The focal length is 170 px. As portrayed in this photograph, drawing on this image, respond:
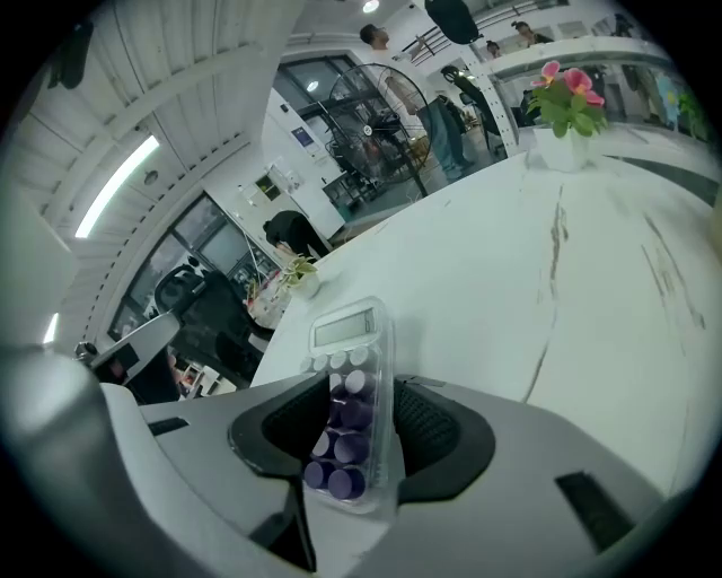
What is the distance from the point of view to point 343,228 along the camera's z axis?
10.254ft

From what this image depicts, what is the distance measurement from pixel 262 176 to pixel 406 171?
8.158 feet

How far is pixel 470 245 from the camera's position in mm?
167

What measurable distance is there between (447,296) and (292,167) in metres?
3.738

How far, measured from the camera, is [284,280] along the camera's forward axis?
0.293 m

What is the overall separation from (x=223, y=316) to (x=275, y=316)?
205.3cm

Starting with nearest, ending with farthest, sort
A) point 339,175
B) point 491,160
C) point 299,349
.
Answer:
1. point 299,349
2. point 491,160
3. point 339,175

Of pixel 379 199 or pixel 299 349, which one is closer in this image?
pixel 299 349

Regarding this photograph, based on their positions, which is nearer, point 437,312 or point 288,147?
point 437,312

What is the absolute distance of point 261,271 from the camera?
9.717 feet

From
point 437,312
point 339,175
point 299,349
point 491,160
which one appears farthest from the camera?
point 339,175

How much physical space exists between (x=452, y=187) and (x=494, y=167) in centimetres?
10.0

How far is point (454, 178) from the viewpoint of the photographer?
1.570 meters

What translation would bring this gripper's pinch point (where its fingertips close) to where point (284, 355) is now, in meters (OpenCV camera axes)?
(-0.116, 0.047, 0.142)

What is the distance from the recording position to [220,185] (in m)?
2.157

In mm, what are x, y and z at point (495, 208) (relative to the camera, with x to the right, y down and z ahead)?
(173, -108, 173)

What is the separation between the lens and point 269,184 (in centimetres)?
231.0

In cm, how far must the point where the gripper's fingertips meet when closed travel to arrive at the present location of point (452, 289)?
11.6

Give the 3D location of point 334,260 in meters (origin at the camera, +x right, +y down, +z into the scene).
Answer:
(-0.064, -0.075, 0.391)

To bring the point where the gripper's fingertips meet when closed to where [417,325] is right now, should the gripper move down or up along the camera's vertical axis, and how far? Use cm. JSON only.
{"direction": "up", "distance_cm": 2.3}

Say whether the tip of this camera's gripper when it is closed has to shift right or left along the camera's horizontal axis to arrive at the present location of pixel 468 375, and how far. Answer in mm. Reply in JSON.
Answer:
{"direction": "right", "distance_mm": 79}

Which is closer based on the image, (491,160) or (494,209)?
(494,209)

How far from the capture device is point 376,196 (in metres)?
3.068

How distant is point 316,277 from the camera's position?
12.34 inches

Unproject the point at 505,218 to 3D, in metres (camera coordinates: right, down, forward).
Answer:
(0.166, -0.085, 0.152)

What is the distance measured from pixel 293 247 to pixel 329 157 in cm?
262.4

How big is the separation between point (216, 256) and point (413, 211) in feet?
11.753
